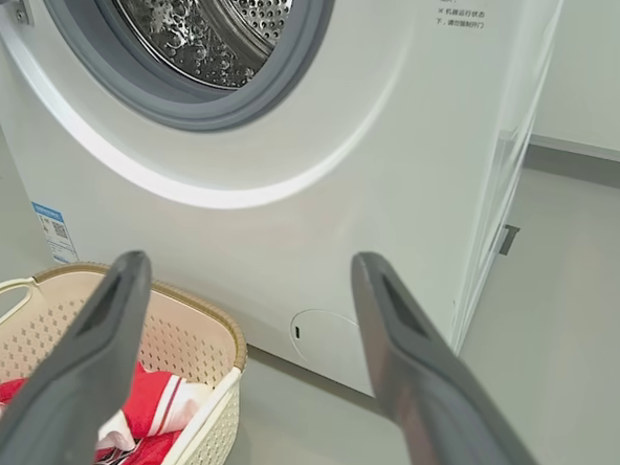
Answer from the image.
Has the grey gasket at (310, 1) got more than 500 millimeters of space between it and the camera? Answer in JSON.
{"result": false}
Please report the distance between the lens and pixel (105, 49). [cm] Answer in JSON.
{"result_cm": 49.7}
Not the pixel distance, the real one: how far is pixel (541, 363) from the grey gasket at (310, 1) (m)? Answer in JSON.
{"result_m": 0.500}
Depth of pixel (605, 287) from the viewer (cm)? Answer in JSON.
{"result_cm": 76.9}
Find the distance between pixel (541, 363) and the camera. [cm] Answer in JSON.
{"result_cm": 65.0}
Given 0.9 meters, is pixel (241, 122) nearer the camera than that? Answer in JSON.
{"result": true}
